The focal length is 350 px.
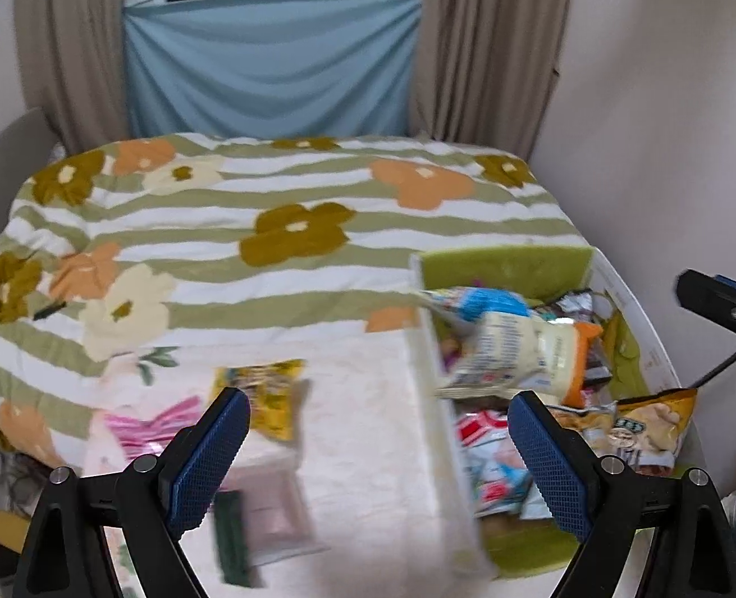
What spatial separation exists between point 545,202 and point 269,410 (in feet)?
3.263

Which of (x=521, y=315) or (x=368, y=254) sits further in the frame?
(x=368, y=254)

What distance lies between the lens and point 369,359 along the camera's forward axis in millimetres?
398

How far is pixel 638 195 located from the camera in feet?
2.417

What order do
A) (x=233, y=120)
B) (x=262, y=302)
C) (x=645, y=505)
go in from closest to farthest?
(x=645, y=505) → (x=262, y=302) → (x=233, y=120)

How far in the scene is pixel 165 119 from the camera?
116.2 cm

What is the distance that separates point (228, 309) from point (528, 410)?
0.642 meters

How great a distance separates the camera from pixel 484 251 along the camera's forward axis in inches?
13.64

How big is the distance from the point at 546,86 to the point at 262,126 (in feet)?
3.852

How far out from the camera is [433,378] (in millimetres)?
255

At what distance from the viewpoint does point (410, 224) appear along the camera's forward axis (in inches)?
32.97

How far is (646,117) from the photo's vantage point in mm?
635

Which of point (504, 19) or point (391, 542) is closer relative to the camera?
point (391, 542)

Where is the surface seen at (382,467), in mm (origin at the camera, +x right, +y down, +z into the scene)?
(13, 166, 313)

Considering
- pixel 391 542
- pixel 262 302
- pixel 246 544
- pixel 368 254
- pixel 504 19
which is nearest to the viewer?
pixel 246 544

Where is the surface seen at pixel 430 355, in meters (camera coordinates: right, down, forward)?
(0.049, 0.045, 0.268)

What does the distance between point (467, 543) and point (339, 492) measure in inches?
6.05

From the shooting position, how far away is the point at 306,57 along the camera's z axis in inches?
43.87

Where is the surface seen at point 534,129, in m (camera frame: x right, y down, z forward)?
(0.674, -0.697, 1.172)

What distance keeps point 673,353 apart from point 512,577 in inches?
33.21

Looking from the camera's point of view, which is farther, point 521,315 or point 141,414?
point 141,414

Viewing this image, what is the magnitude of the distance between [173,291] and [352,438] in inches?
21.66

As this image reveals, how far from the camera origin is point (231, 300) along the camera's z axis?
0.663m
